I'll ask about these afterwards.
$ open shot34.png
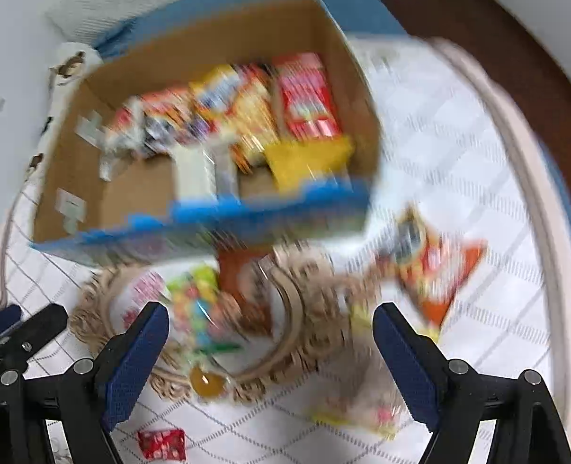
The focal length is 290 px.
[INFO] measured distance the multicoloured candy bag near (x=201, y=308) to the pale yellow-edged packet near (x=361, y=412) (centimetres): 19.4
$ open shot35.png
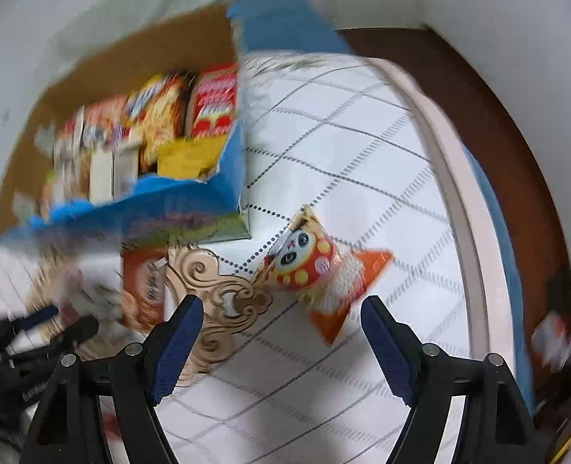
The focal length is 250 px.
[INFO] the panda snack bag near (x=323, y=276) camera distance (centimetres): 17.7
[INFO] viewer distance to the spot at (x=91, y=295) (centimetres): 21.7
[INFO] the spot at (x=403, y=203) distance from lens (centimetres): 20.4
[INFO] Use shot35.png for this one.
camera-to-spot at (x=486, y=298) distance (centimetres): 17.0
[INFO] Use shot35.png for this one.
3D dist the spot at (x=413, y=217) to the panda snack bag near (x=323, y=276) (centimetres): 10.0
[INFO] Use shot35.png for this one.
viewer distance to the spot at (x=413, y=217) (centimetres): 20.0
